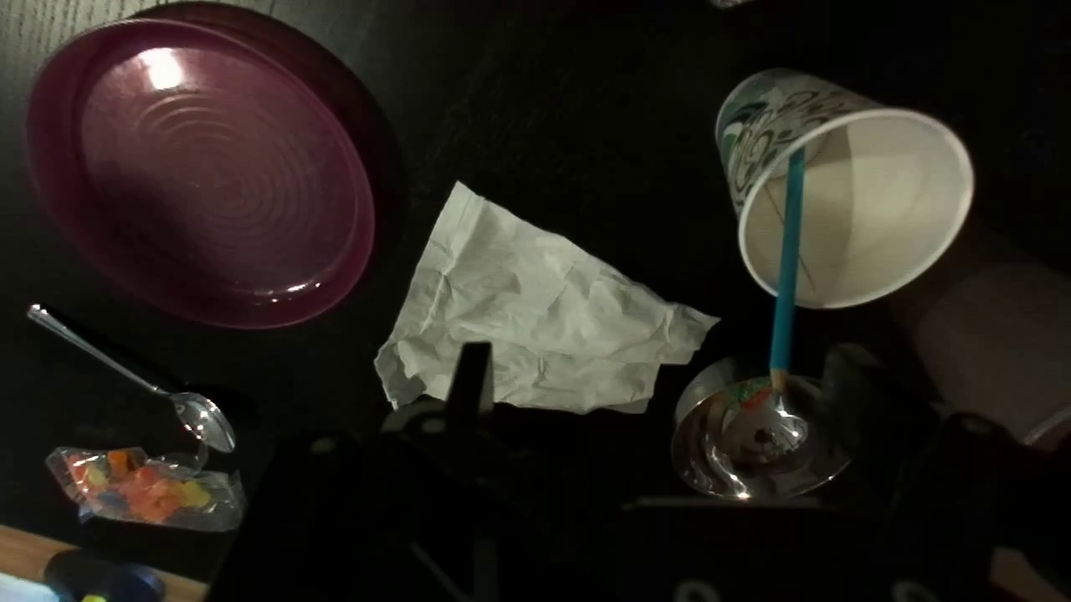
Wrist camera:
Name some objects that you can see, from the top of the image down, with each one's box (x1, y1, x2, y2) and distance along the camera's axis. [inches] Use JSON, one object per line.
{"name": "purple plate", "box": [28, 19, 375, 329], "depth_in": 14.0}
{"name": "patterned paper cup", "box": [715, 69, 974, 309], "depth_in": 11.0}
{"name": "blue straw", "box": [770, 148, 805, 376], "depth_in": 9.8}
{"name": "crumpled white napkin", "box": [375, 183, 718, 412], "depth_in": 15.9}
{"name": "shiny metal bowl", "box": [671, 359, 850, 501], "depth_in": 16.9}
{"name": "colorful candy bag", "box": [46, 447, 245, 532], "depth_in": 19.6}

